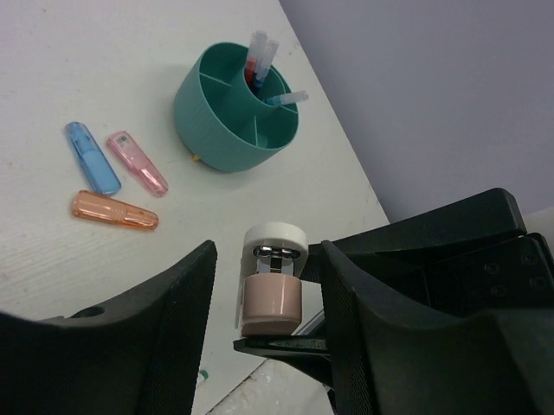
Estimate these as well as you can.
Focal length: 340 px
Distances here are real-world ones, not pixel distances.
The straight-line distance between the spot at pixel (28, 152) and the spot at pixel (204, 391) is 11.8 inches.
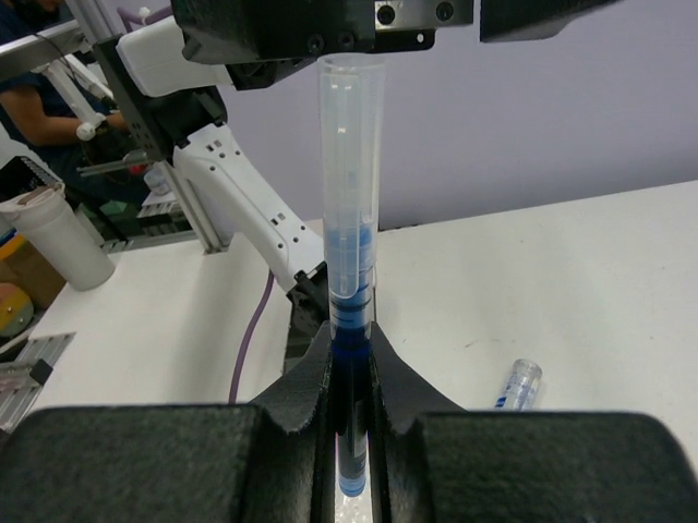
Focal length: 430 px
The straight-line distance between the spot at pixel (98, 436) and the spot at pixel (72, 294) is 36.3 inches.
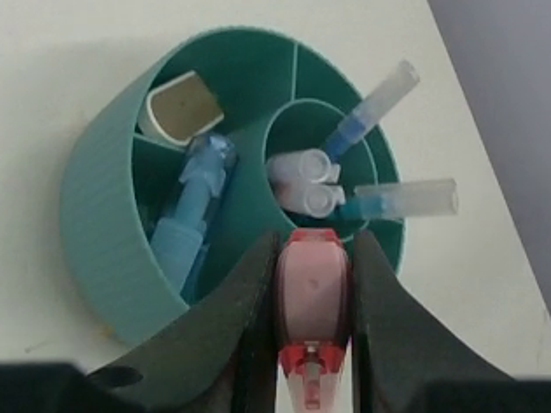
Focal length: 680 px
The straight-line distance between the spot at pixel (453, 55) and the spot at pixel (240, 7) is 10.1 inches.
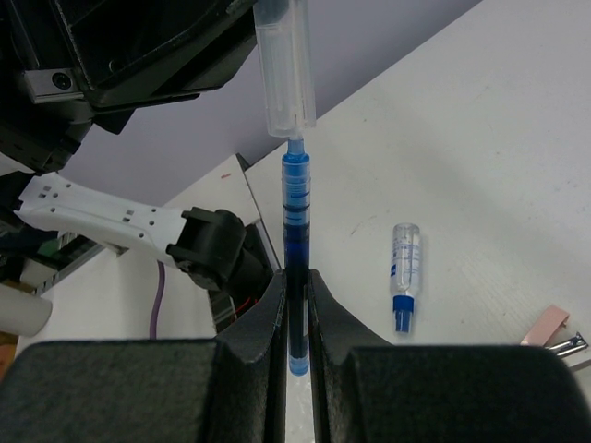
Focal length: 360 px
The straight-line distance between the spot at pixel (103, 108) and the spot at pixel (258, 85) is 21.1 inches.
